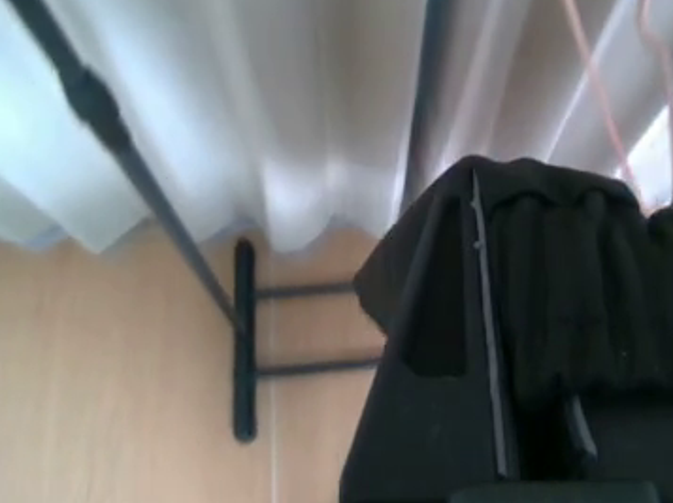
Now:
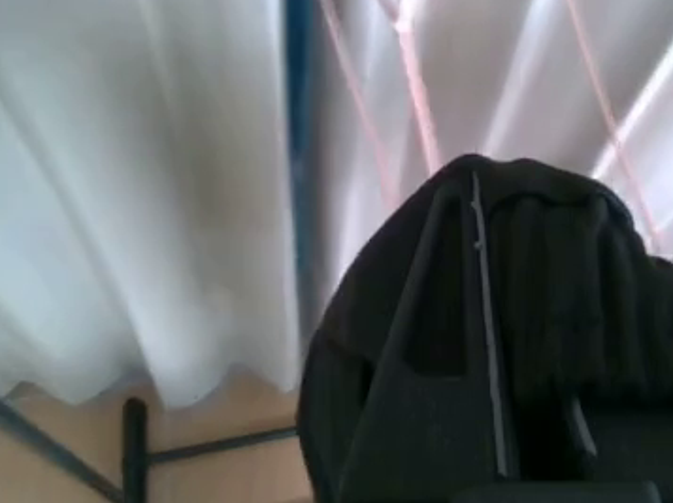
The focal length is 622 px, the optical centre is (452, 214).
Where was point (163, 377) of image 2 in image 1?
[273, 223]
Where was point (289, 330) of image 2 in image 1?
[396, 184]
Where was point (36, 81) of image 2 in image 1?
out of view
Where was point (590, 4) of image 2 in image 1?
out of view
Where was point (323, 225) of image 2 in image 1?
[447, 71]
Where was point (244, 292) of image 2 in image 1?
[358, 139]
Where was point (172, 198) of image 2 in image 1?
[307, 29]
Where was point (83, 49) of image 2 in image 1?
out of view
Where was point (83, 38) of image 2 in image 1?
out of view
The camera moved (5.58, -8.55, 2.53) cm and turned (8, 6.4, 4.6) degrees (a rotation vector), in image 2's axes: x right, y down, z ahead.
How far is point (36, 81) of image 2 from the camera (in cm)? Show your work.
Same point in image 1: out of view, so can't triangulate
Depth ≈ 50.6 cm
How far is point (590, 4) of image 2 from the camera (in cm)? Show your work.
Same point in image 1: out of view, so can't triangulate
Depth ≈ 66.3 cm
